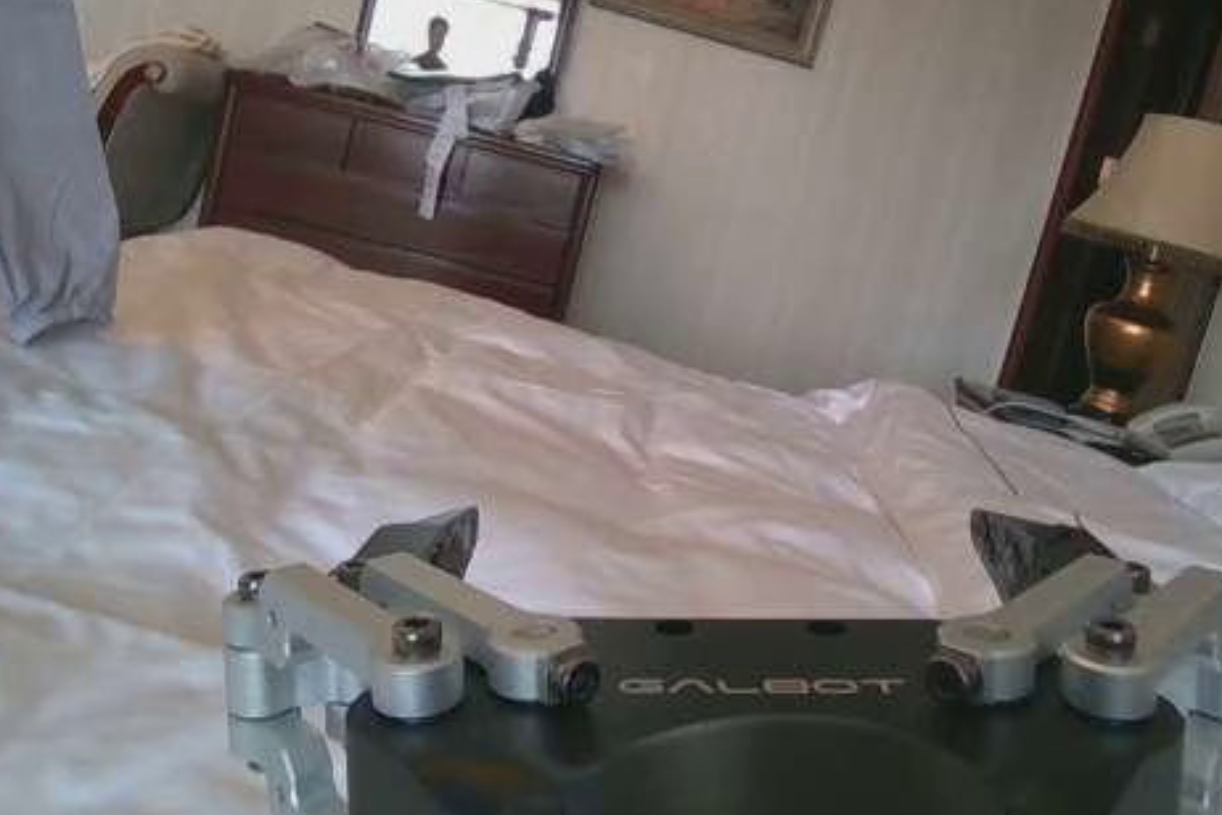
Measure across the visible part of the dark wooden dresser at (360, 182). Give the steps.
True span ≈ 115.0 cm
Edge pixels: (217, 144), (580, 241)
Span in pixels = √((580 - 217)² + (241 - 144)²) = 376 px
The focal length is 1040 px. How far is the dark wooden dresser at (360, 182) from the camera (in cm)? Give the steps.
Distance = focal length · true span / span in pixels = 1040 · 115.0 / 376 = 318.1 cm
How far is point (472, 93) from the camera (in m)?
3.201
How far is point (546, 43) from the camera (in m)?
3.596
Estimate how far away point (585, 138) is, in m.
3.251
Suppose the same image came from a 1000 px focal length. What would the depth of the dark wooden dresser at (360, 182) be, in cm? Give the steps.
Distance = focal length · true span / span in pixels = 1000 · 115.0 / 376 = 305.9 cm
